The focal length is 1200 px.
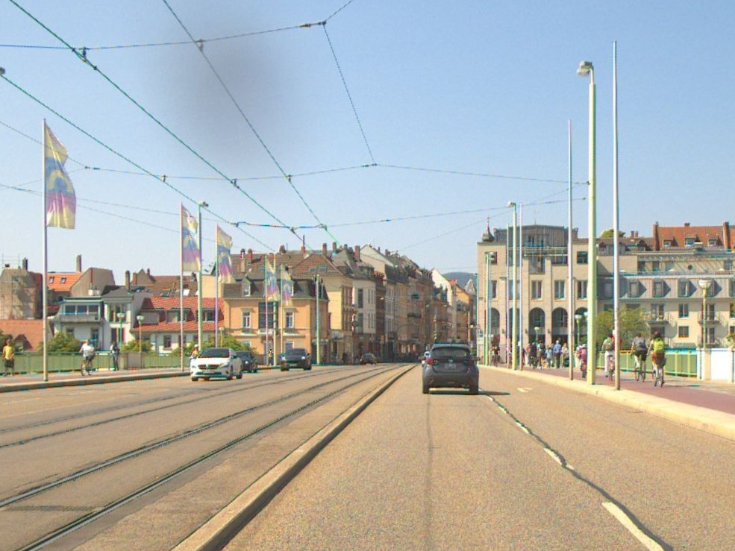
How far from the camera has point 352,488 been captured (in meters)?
12.1

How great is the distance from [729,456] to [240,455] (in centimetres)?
659

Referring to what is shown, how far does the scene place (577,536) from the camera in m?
9.25

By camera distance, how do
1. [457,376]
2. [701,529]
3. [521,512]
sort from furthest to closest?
[457,376] > [521,512] > [701,529]

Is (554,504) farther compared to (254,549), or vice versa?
(554,504)

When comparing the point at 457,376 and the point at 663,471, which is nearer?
the point at 663,471

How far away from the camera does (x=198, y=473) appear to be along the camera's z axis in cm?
1296

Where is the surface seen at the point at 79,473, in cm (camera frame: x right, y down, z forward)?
(-312, 205, 1325)

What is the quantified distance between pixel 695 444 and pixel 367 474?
674cm

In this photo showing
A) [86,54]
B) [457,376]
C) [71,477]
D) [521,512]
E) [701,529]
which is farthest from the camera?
[457,376]

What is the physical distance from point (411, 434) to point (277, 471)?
22.3ft

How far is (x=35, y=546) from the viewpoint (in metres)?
8.58

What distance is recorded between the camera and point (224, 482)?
12219mm

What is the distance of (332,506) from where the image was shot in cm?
1090

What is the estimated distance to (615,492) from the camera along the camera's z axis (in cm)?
1206

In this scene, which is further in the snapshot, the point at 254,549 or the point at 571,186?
the point at 571,186

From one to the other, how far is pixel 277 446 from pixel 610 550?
8.01m

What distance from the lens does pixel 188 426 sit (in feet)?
65.1

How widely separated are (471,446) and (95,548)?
9.73 meters

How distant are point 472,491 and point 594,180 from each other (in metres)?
31.1

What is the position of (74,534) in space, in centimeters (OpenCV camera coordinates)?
(-213, 180, 890)

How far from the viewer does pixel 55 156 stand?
49.3m

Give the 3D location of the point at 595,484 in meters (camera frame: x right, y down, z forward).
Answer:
(2.46, 2.15, 12.82)
